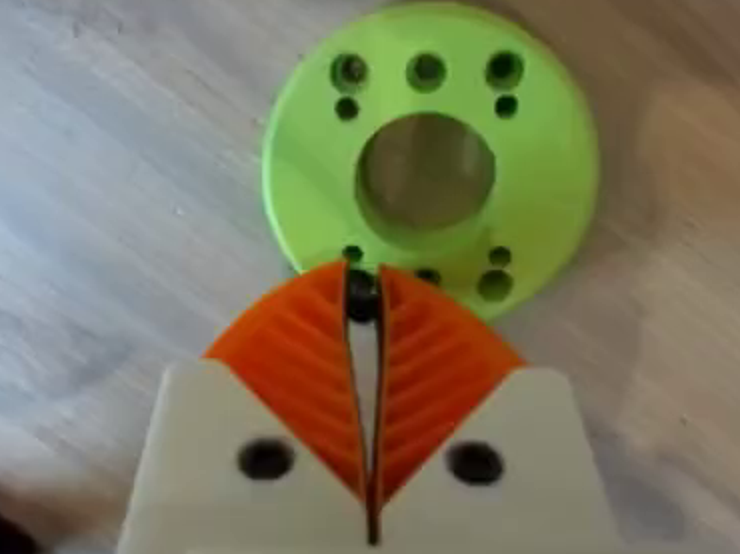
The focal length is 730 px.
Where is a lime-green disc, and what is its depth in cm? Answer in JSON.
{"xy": [437, 63], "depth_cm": 19.5}
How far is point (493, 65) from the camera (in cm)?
18.9
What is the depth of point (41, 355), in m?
0.257
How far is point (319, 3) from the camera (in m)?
0.204
